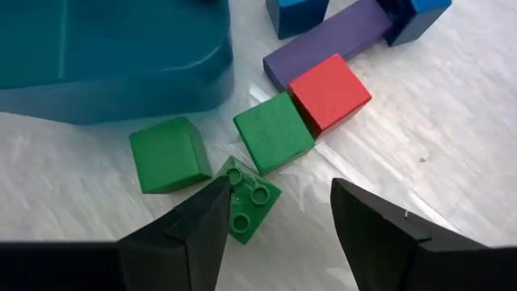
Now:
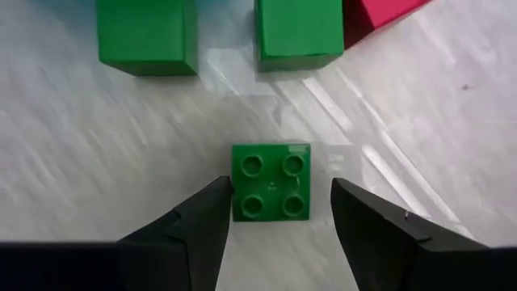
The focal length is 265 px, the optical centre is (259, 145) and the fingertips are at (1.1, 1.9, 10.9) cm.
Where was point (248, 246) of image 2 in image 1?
out of view
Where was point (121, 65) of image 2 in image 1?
[158, 190]
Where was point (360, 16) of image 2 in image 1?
[313, 122]
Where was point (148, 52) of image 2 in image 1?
[174, 171]
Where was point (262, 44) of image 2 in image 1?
[255, 161]
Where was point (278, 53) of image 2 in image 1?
[269, 165]
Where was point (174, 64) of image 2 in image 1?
[193, 176]
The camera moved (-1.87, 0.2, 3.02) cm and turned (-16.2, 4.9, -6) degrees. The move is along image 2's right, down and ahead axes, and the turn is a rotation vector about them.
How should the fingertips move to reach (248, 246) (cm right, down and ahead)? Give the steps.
In image 1: out of view, so can't triangulate
Depth ≈ 13.2 cm
Right of the camera = (x - centre x) · depth / focal length = (248 - 259) · 13.2 / 265 = -0.5 cm
Down from the camera = (y - centre y) · depth / focal length = (246 - 145) · 13.2 / 265 = 5.0 cm
From the fingertips = (right, down, depth) - fingertips = (-0.5, 5.0, 13.2) - (1.1, 1.9, 10.9) = (-1.6, 3.1, 2.3) cm
Is that point where the fingertips would close? no
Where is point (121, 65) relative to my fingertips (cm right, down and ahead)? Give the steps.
In image 1: (158, 190)
Lens distortion: too large to triangulate
Depth ≈ 9.5 cm
Right of the camera = (x - centre x) · depth / focal length = (121 - 259) · 9.5 / 265 = -4.9 cm
Down from the camera = (y - centre y) · depth / focal length = (65 - 145) · 9.5 / 265 = -2.9 cm
From the fingertips = (right, down, depth) - fingertips = (-4.9, -2.9, 9.5) - (1.1, 1.9, 10.9) = (-6.0, -4.8, -1.4) cm
Is that point where the fingertips would close? no
